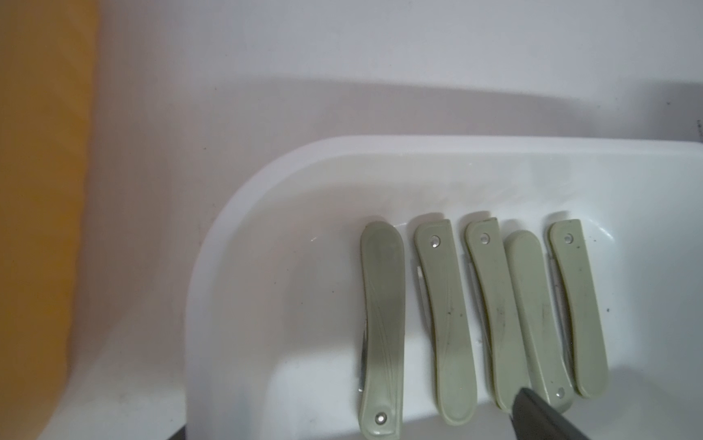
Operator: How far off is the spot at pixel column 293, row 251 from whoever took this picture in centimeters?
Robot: Close to 13.9 cm.
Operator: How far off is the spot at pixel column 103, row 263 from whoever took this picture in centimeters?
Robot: Close to 12.5 cm.
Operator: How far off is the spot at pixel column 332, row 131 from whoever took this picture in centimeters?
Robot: Close to 15.8 cm.
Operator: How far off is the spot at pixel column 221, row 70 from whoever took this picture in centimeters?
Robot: Close to 15.2 cm.
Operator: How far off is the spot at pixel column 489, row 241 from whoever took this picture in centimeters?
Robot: Close to 15.6 cm.
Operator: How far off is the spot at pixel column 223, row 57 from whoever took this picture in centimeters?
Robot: Close to 15.3 cm.
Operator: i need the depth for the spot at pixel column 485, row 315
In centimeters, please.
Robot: 15.1 cm from the camera.
